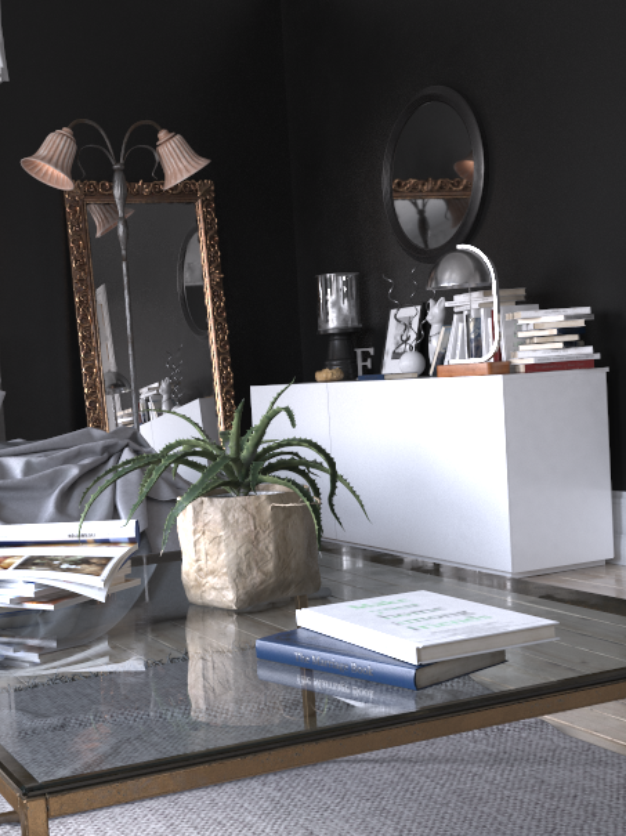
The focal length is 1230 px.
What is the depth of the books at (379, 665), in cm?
166.3
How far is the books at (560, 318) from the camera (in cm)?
544.1
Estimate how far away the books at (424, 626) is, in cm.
168.2
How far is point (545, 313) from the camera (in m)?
5.42
